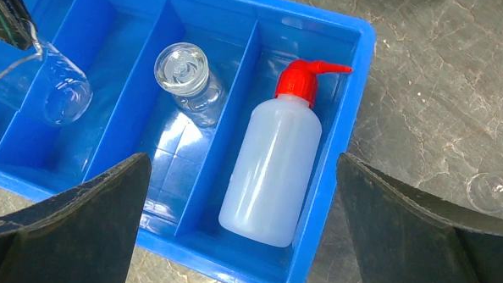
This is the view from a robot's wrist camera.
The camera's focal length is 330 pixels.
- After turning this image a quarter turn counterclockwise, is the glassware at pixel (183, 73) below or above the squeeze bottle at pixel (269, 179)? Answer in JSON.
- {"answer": "below"}
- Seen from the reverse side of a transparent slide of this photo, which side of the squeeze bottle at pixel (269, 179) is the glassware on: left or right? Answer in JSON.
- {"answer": "right"}
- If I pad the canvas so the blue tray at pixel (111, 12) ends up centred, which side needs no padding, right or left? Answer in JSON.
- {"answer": "right"}
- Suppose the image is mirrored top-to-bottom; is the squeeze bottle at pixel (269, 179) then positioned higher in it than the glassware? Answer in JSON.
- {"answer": "yes"}
